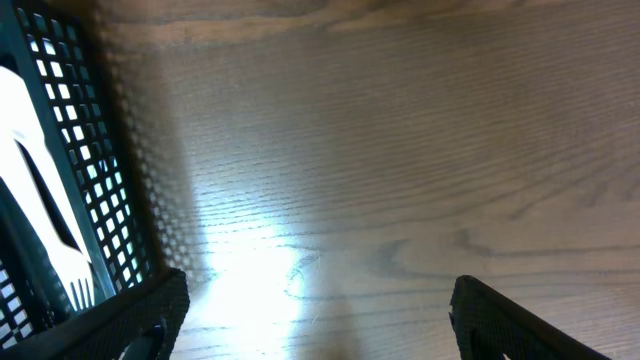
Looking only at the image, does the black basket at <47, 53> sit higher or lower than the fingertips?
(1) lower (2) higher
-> (2)
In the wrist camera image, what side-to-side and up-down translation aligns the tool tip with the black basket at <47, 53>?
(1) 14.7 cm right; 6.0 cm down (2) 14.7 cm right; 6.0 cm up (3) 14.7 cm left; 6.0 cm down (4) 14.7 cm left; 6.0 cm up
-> (4)
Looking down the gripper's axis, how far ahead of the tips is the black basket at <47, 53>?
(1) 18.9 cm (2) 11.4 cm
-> (2)
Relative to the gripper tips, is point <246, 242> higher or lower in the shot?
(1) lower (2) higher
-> (2)
